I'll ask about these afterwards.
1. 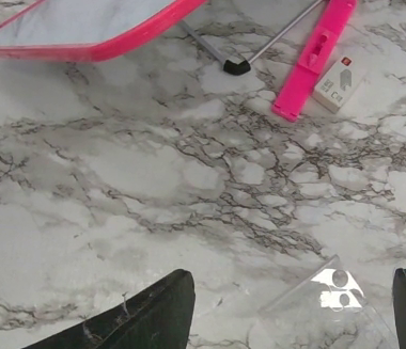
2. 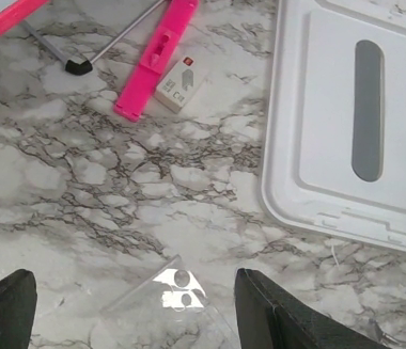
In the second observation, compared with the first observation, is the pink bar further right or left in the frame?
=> left
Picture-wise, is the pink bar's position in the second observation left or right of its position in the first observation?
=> left
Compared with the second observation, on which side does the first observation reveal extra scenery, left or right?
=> left
